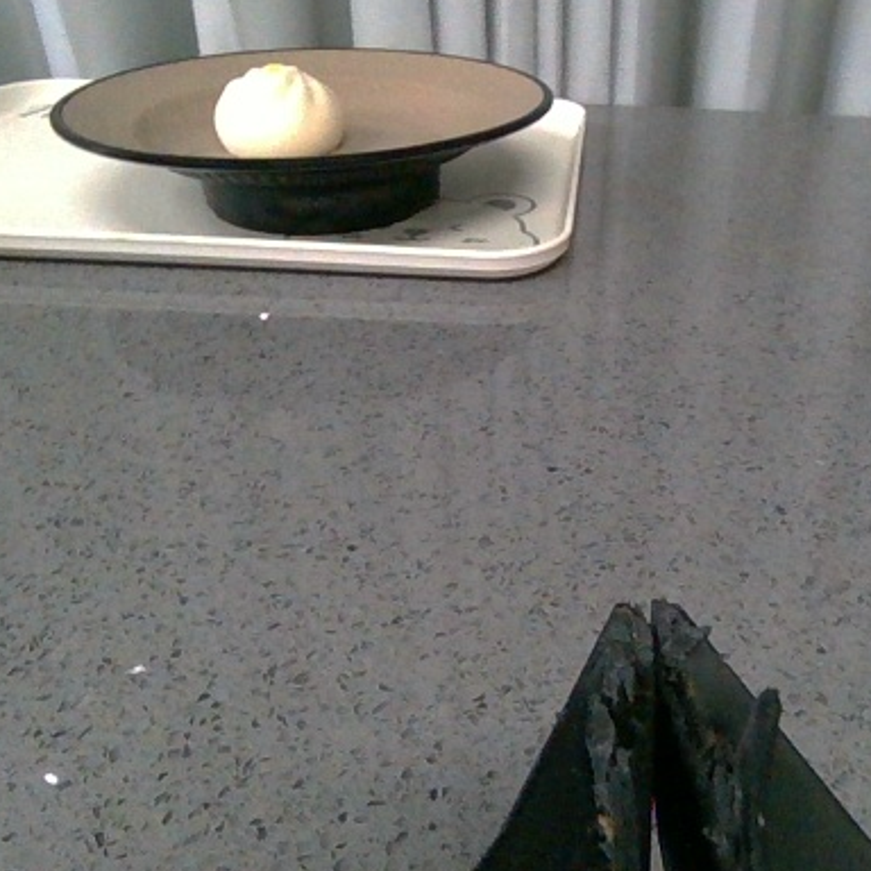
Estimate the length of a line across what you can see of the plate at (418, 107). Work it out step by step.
Real size ≈ 16.7 cm
Opposite edges: (69, 142), (484, 142)
Size in the image = 484 − 69 = 415 px
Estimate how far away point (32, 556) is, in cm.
22.5
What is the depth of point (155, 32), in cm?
66.1
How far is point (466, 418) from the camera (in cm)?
28.5
